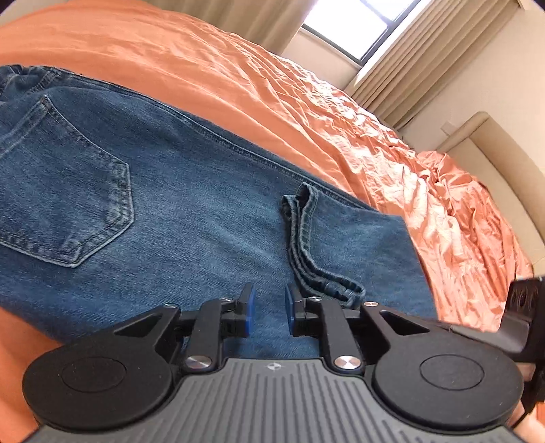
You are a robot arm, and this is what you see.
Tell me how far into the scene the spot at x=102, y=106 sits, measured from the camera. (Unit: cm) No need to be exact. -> approximately 19cm
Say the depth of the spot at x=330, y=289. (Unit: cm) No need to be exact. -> approximately 21cm
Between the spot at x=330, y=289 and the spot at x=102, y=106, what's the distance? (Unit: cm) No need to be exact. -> approximately 28cm
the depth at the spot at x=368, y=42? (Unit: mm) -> approximately 1441mm
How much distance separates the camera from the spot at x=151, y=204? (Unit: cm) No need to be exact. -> approximately 19cm
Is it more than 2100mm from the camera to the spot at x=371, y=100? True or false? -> false
